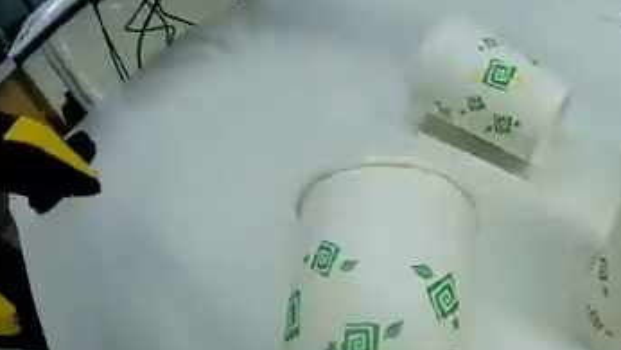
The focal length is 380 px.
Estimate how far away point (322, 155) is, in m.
0.259
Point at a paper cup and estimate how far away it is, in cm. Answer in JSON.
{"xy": [383, 277], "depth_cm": 9.6}
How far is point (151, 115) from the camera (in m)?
0.341
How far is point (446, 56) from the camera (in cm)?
19.6
